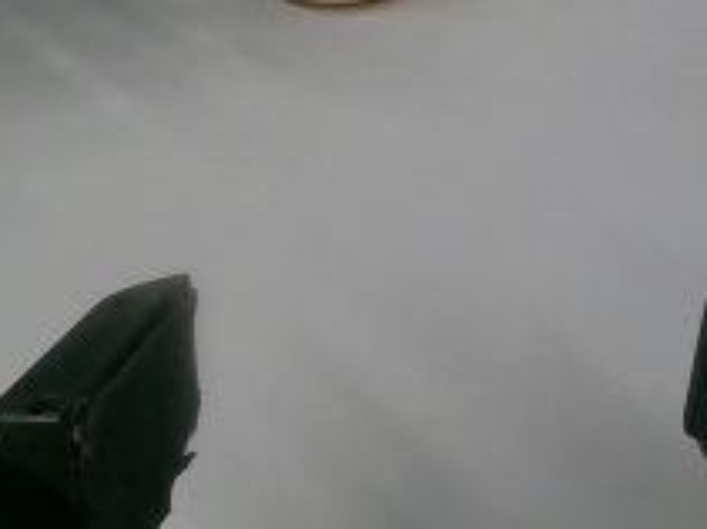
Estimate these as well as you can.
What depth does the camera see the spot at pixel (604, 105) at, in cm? 26.0 cm
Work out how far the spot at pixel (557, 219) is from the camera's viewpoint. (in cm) 23.0 cm
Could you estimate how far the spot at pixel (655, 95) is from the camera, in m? 0.259 m
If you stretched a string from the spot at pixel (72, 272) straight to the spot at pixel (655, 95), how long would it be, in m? 0.213 m
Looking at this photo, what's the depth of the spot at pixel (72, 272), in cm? 24.8 cm
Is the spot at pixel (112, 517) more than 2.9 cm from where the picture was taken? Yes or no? yes
